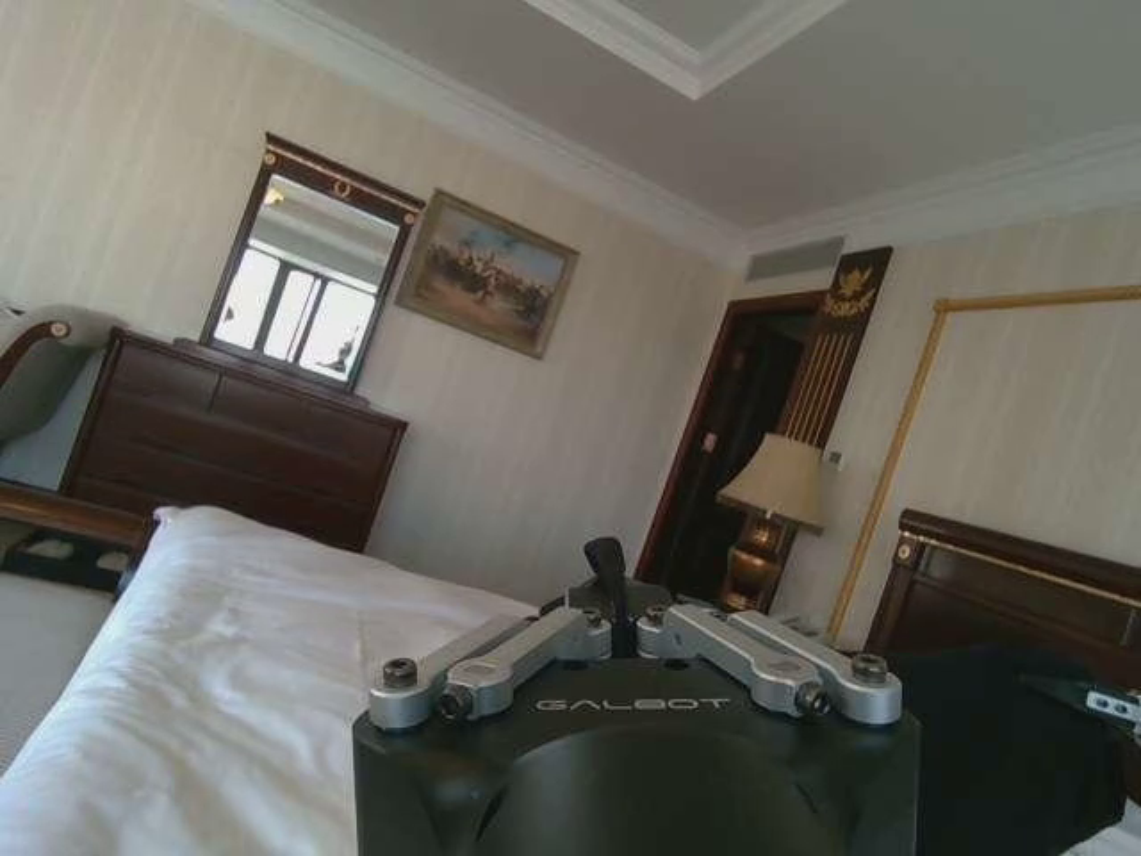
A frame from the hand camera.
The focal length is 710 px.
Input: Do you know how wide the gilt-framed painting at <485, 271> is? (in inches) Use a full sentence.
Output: In reality, the gilt-framed painting at <485, 271> is 32 in wide.
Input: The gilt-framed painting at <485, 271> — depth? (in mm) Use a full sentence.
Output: The gilt-framed painting at <485, 271> lies at roughly 3544 mm from the camera.
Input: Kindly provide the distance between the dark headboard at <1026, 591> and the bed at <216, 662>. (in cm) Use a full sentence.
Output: The distance of the dark headboard at <1026, 591> from the bed at <216, 662> is about 208 cm.
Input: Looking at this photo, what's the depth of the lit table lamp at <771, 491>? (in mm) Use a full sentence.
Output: The estimated depth of the lit table lamp at <771, 491> from the camera is 2649 mm.
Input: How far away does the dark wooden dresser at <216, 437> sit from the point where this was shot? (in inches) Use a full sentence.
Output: From the viewpoint of this photo, the dark wooden dresser at <216, 437> is 109 in away.
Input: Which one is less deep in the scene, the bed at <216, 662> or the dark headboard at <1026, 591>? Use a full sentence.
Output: Between the bed at <216, 662> and the dark headboard at <1026, 591>, the one closer to the camera is the bed.
